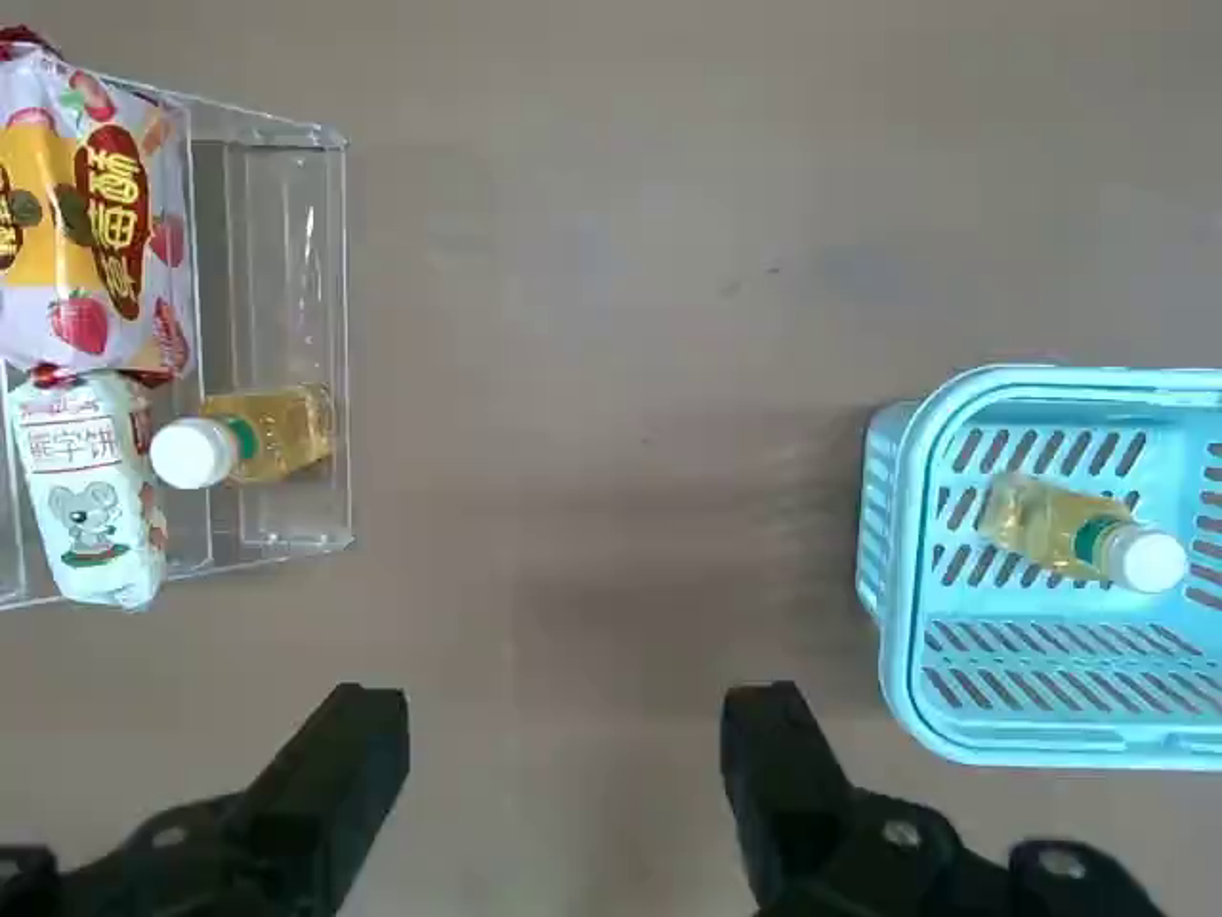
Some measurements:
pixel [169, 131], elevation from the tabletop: 92 millimeters
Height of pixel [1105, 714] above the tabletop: 151 millimeters
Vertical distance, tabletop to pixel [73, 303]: 176 millimeters
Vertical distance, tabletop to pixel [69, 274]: 176 millimeters
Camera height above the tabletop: 580 millimeters
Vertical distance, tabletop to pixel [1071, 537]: 113 millimeters
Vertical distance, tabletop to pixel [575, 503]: 0 millimeters
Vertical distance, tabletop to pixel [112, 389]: 152 millimeters
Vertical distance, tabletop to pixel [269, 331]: 0 millimeters
